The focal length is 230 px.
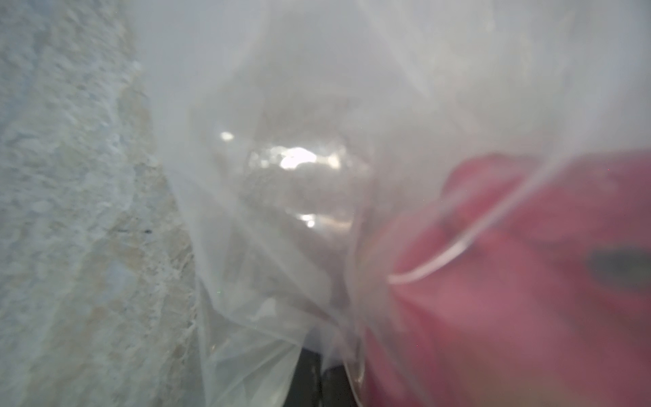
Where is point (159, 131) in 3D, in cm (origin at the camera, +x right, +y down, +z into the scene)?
(-5.5, -2.4, 7.8)

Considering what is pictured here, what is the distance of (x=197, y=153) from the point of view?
82 millimetres

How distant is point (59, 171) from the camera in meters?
0.070

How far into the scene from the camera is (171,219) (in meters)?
0.081

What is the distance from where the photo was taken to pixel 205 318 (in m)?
0.086

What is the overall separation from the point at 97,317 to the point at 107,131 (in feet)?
0.189

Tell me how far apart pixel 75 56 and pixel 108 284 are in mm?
68

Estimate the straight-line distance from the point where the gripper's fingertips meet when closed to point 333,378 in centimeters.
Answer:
2.9

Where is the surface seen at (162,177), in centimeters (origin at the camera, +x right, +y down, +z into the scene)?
(-5.5, -0.9, 7.9)

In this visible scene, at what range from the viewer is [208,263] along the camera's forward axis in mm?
86

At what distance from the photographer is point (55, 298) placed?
0.072 meters

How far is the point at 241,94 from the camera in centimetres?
8.5

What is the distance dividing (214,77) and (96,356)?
98 millimetres

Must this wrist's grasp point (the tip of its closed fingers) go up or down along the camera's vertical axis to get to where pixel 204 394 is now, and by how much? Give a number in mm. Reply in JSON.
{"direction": "down", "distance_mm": 17}

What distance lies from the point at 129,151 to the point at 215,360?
0.252ft

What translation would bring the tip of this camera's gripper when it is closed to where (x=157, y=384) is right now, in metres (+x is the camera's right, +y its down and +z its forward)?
(-0.060, 0.010, -0.012)

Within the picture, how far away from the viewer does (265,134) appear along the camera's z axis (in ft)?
0.293

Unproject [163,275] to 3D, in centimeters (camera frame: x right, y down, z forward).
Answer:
(-5.6, 2.3, 8.1)

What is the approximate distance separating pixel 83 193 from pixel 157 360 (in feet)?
0.194

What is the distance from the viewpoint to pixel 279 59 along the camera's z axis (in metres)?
0.088

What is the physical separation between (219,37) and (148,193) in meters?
0.057

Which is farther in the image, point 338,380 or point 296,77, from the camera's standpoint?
point 296,77
